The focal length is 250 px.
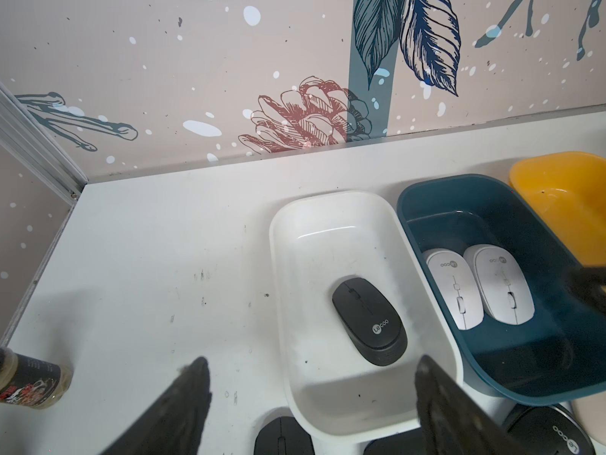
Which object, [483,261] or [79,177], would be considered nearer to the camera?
[483,261]

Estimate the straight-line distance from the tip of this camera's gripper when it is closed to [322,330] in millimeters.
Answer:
226

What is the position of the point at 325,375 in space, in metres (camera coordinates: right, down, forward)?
(0.025, 0.153, 0.284)

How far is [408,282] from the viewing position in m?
0.299

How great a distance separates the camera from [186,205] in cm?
44.2

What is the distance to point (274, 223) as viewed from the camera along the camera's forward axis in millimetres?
327

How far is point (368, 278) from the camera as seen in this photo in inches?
13.54

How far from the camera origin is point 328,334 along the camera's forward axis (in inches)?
12.14

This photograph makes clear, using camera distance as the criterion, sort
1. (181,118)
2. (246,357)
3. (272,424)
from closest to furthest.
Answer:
1. (272,424)
2. (246,357)
3. (181,118)

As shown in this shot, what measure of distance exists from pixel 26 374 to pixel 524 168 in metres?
0.644

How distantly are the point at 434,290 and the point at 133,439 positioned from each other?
27.0 centimetres

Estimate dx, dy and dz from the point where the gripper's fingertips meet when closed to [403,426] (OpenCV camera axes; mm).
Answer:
(77, 100, 107)

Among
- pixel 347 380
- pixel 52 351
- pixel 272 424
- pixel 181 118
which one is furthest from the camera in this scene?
pixel 181 118

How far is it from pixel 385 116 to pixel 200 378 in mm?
540

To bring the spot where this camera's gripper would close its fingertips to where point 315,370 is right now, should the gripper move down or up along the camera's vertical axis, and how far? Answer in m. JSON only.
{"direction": "down", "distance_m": 0.101}

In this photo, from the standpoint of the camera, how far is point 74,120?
1.449 ft

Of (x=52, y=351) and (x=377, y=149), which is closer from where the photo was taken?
(x=52, y=351)

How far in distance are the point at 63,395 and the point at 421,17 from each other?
67.8 cm

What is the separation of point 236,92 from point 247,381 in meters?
0.416

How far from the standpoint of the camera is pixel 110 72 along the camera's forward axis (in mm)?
398

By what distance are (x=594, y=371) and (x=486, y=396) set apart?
10.0 cm

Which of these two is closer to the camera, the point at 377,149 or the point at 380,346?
the point at 380,346

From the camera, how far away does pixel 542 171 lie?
38.0cm

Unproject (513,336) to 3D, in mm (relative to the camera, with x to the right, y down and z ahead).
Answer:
(245, 118, 291)

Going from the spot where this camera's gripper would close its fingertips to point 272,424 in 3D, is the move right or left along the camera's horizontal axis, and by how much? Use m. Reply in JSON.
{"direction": "left", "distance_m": 0.033}

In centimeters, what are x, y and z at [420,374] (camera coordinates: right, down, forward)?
(4.3, 5.0, 9.2)

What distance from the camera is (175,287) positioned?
359mm
